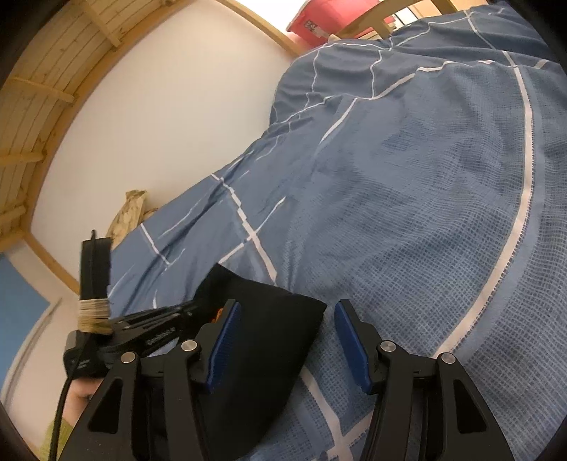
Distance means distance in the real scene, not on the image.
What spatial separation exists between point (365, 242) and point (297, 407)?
115 mm

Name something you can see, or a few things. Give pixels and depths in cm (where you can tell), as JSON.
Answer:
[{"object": "duvet", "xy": [407, 177], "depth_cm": 14.1}, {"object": "pants", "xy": [269, 340]}, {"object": "red box", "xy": [319, 17]}, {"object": "white wall", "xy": [159, 106], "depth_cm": 78.7}]

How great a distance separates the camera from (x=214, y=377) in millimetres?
66

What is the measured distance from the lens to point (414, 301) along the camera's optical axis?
92 mm

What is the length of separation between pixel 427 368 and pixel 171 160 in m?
1.133

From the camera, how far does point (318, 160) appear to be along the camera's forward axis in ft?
0.945

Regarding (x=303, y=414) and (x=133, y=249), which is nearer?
(x=303, y=414)

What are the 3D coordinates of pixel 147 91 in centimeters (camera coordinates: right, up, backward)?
(-71.2, 77.8, -73.3)

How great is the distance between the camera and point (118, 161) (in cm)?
81.0

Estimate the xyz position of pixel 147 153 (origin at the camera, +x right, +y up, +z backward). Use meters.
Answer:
(-0.686, 0.448, -0.850)

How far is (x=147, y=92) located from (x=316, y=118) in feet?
3.197

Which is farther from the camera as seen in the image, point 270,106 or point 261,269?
point 270,106

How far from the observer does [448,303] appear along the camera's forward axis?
0.077 metres

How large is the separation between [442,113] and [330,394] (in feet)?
0.782

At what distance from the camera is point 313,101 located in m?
0.520

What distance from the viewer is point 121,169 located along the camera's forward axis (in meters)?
0.829

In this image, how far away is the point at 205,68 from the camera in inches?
30.67

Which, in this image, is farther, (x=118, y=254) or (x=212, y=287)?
(x=118, y=254)
